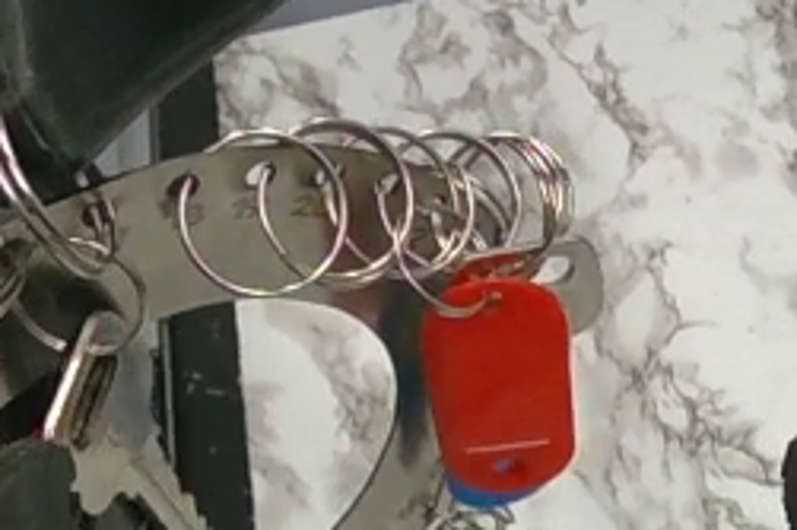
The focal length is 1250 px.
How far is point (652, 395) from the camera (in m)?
0.571
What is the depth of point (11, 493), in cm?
12.9
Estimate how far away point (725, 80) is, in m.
0.704
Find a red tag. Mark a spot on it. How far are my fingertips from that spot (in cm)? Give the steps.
Where the fingertips would meet: pixel (420, 467), depth ≈ 14.9 cm
Red tag: pixel (503, 391), depth ≈ 18.7 cm
Forward = object depth − fingertip depth = 18.7 − 14.9 = 3.8 cm
Right of the fingertips ≈ 1.1 cm
Down from the fingertips ≈ -0.6 cm
Total distance = √(forward² + right² + down²) = √(3.8² + 1.1² + (-0.6)²) = 4.0 cm
